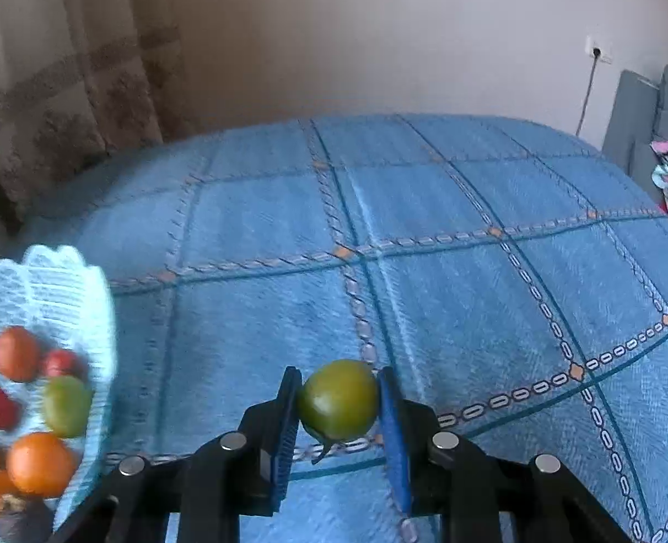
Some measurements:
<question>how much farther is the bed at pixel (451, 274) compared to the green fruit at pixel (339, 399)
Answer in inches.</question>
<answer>4.7</answer>
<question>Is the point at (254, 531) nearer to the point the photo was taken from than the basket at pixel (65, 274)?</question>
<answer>Yep.</answer>
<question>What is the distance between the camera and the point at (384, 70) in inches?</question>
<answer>37.1</answer>
